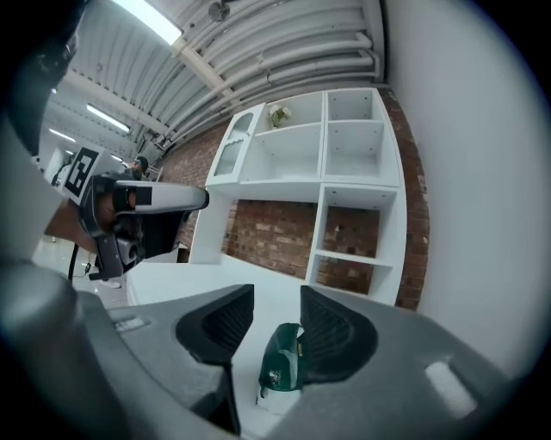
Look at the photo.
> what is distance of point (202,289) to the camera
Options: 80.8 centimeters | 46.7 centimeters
46.7 centimeters
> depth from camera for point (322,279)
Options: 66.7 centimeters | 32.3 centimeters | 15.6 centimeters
66.7 centimeters
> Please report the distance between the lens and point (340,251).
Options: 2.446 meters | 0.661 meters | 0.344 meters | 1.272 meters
0.661 meters
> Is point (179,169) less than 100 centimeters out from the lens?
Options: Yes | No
No
